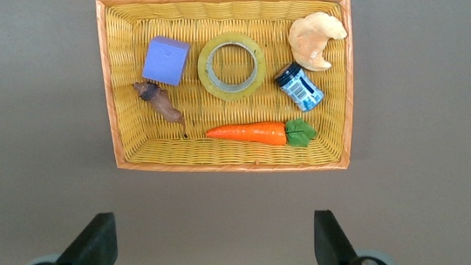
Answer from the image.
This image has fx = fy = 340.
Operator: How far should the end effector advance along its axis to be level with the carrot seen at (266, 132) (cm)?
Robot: Approximately 41.8 centimetres.
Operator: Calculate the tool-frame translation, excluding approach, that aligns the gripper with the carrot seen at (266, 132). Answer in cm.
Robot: The gripper should go 6.3 centimetres right and 5.5 centimetres down.
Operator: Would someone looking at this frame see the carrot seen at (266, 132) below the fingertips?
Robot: No.
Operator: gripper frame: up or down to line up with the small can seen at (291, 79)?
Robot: Go up.
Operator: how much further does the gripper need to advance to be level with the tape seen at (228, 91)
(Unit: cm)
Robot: 39.9 centimetres from the fingertips.
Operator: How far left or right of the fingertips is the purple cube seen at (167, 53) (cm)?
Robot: Just about 9.6 centimetres left.
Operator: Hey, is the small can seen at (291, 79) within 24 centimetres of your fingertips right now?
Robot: no
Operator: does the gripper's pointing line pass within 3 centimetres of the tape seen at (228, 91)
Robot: yes
